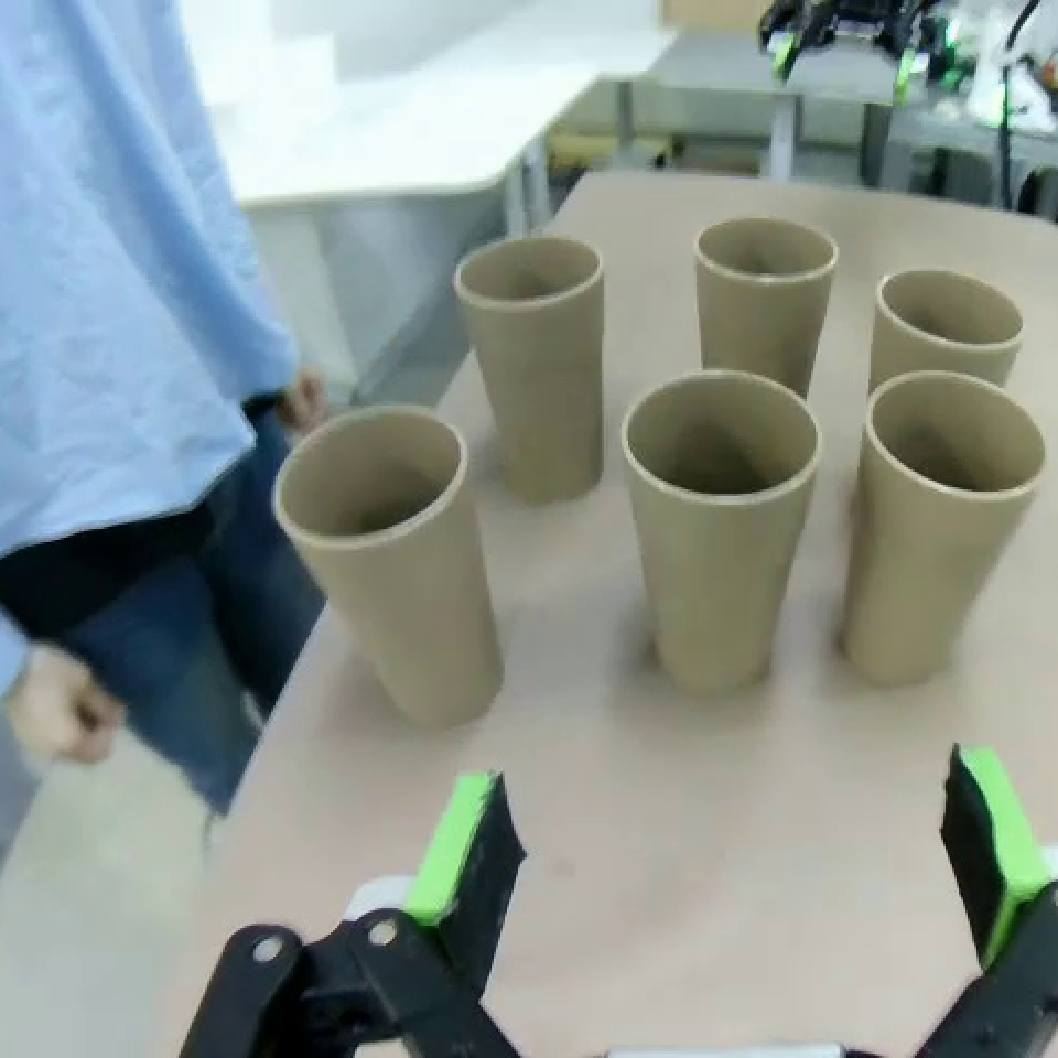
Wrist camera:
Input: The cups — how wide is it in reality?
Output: 0.074 meters
